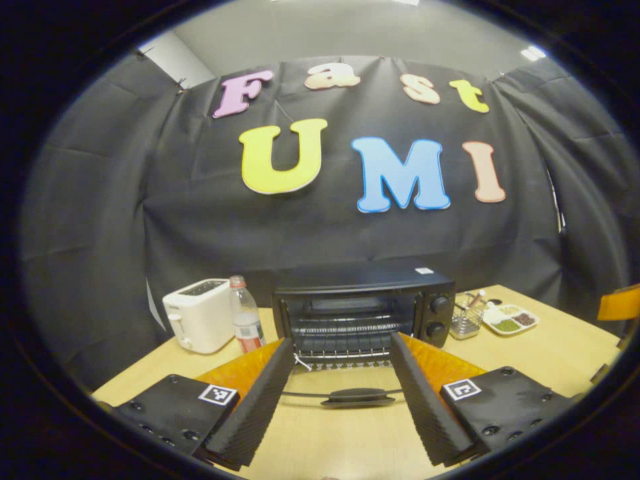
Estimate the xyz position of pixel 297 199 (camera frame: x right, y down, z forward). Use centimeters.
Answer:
(-7.5, -15.4, 69.3)

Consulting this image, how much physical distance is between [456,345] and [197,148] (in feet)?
3.780

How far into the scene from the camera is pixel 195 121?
0.737 metres

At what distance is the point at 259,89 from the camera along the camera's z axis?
751mm

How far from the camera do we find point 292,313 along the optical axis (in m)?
0.409

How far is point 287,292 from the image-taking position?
0.364 meters

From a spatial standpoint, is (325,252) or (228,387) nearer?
(228,387)

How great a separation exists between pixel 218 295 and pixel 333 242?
0.406 metres

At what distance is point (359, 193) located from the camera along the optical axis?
0.688 m

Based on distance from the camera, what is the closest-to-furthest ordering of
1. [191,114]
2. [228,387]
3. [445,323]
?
[228,387] → [445,323] → [191,114]

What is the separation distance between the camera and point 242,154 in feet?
2.305

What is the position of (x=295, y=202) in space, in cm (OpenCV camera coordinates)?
(-8.4, -14.2, 69.4)

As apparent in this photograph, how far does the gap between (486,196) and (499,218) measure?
0.120m

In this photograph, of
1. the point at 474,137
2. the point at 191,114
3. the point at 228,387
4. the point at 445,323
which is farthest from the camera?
the point at 191,114

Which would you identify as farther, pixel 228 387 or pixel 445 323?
pixel 445 323

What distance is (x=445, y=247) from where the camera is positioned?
67.5 centimetres

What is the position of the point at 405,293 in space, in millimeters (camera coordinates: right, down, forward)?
(149, 107, 341)

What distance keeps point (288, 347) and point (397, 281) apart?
11.11 inches

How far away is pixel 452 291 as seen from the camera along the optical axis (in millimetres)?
324

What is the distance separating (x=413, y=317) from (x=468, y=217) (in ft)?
1.833

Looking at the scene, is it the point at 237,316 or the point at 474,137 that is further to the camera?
the point at 474,137

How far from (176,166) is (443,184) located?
3.526ft

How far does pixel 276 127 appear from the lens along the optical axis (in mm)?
702
